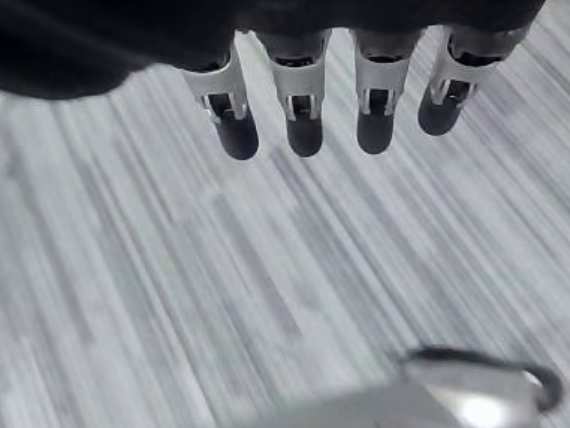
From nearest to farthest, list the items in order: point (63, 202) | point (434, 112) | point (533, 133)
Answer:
1. point (434, 112)
2. point (533, 133)
3. point (63, 202)

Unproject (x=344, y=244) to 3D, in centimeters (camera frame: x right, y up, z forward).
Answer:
(8.9, -4.6, 66.1)

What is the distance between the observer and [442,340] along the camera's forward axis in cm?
59.4

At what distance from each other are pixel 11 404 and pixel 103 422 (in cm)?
18.7

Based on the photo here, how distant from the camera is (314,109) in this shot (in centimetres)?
17.7

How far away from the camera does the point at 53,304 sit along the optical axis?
2.676 ft

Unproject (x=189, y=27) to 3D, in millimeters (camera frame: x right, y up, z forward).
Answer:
(-14, 28, 70)

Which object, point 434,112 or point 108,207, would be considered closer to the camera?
point 434,112

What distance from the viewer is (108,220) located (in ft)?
2.660

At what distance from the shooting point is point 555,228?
569 mm

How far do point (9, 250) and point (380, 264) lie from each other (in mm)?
677

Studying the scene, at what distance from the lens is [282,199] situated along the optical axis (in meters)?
0.704

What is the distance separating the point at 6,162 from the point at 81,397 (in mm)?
463

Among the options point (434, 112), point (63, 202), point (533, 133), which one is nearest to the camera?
point (434, 112)

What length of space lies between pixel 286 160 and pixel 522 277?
0.380 m

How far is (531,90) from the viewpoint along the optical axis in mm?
614

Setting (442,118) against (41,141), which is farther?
(41,141)

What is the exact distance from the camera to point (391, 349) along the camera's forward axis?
0.616 metres

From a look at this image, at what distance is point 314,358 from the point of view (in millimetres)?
651

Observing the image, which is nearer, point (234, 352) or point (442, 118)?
point (442, 118)

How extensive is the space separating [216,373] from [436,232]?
0.397 m

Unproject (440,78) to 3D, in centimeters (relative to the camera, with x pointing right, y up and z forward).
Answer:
(5.4, 4.7, 15.5)

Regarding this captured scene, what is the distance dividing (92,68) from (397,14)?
0.057 meters
